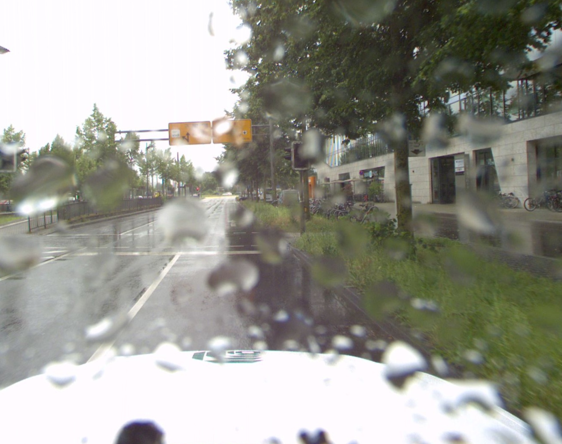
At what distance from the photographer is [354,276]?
6643 mm

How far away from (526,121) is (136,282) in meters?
24.1

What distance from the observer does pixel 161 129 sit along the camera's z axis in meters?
30.6

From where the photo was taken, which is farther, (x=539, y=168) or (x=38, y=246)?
(x=539, y=168)

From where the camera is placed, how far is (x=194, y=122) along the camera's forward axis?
101 feet

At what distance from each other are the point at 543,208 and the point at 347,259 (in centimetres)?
1934

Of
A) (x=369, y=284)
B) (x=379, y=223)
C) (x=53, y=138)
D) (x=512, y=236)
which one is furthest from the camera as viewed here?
(x=53, y=138)

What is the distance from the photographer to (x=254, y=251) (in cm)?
1087

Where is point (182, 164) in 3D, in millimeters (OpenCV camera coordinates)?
(-18478, -10452, 73898)

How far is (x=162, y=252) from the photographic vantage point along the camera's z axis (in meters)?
10.6

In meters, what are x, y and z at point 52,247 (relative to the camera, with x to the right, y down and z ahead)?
(-6.82, 0.75, 11.56)

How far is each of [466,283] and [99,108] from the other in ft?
85.3

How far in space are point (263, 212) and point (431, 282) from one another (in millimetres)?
18333

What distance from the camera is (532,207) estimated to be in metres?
24.2

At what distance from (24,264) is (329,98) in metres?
12.8

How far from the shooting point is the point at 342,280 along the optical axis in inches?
268

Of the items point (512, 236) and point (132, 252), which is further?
point (512, 236)

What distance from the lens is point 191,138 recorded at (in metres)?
31.0

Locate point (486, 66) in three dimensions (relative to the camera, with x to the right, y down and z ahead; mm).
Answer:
(3140, -2433, 6932)

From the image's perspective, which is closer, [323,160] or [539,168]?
[539,168]

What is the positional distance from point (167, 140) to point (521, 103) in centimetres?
2258

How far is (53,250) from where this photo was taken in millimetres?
10963

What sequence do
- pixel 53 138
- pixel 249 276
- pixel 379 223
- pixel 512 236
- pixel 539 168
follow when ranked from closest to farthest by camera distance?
pixel 379 223 → pixel 539 168 → pixel 512 236 → pixel 249 276 → pixel 53 138
